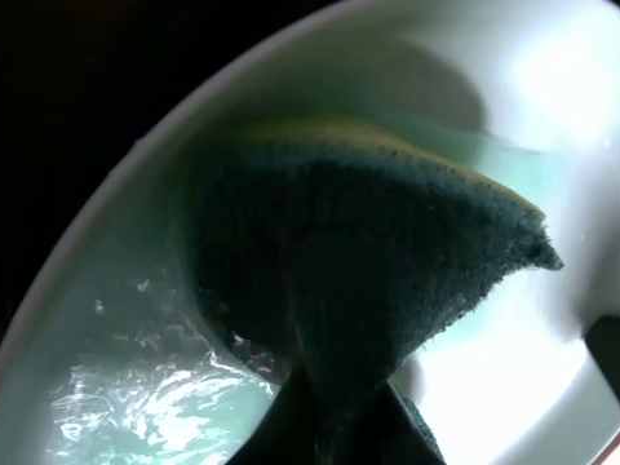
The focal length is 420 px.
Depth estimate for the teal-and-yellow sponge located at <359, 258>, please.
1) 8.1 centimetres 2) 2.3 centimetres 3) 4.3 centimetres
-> 1
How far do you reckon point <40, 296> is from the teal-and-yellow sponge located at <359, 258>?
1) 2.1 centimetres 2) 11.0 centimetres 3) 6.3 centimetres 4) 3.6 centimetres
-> 3
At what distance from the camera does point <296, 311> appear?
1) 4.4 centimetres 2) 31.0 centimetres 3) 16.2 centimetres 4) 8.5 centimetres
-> 4
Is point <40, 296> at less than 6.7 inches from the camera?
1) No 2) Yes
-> 2
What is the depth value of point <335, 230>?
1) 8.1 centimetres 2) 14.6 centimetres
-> 1
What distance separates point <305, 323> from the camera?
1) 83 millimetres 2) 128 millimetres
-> 1
